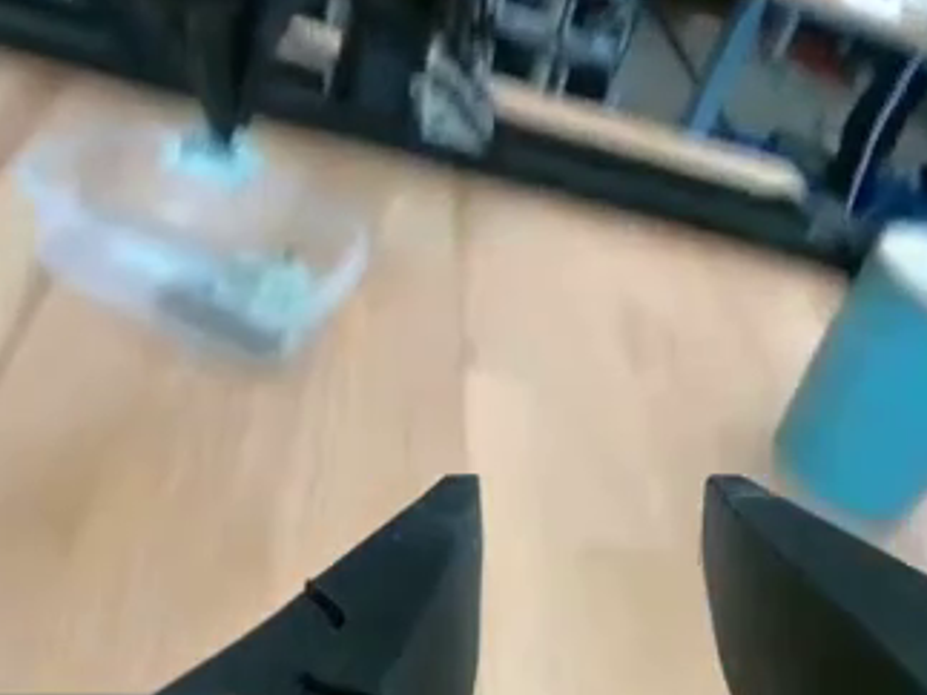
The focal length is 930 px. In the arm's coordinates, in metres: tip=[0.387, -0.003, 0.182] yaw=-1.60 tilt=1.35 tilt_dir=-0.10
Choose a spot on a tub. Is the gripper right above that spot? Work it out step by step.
Tub: at (196, 262)
Going straight down, the gripper lands: below the picture
Gap right in the picture ≈ -0.098 m
Gap up in the picture ≈ 0.260 m
Picture right, in the arm's axes = (cos(yaw), sin(yaw)) = (cos(-1.60), sin(-1.60)) = (-0.029, -1.000)
Picture up, in the arm's axes = (-sin(yaw), cos(yaw)) = (1.000, -0.029)
Move = gap right * picture right + gap up * picture up = -0.098 * (-0.029, -1.000) + 0.260 * (1.000, -0.029) = (0.263, 0.090) m
Target = tip + move = (0.387, -0.003) + (0.263, 0.090) = (0.650, 0.087) m
Distance to move = sqrt(0.263^2 + 0.090^2) = 0.278 m
Lined up (within 0.02 m)? 0.278 >= 0.02, so no
